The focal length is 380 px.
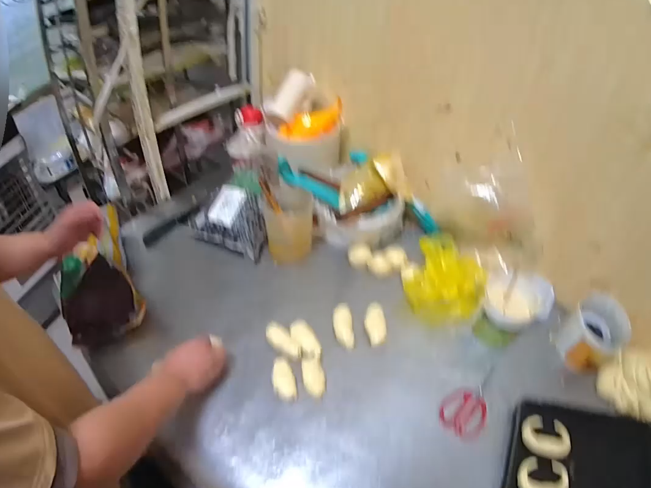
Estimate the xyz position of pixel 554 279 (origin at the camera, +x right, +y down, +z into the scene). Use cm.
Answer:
(51.8, 7.9, 74.5)

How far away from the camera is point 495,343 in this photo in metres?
0.713

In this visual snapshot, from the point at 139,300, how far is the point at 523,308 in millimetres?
814

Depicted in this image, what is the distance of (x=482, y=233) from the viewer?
802 mm

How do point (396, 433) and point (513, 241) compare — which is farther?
point (513, 241)

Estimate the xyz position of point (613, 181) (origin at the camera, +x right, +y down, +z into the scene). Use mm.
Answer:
(562, -130, 578)

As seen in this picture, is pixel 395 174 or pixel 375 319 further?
pixel 395 174

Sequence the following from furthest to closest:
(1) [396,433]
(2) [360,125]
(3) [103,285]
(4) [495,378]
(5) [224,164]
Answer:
(5) [224,164], (2) [360,125], (3) [103,285], (4) [495,378], (1) [396,433]

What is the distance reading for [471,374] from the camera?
0.675 metres

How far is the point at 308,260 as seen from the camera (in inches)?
34.09

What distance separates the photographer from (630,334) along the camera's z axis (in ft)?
2.033

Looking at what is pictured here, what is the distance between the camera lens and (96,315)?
726mm

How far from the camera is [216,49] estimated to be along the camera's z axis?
0.938 meters

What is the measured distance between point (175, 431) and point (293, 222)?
498mm

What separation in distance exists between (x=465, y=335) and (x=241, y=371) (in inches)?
17.76

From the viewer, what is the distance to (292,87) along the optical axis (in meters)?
0.889

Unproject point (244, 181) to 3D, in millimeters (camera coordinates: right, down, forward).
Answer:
(-199, -153, 912)

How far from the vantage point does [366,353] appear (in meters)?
0.706

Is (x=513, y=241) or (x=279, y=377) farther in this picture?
(x=513, y=241)

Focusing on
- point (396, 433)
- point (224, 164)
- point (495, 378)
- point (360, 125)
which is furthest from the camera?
point (224, 164)

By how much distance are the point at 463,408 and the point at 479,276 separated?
284mm

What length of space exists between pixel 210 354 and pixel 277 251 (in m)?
0.322

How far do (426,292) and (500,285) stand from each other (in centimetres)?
17.3
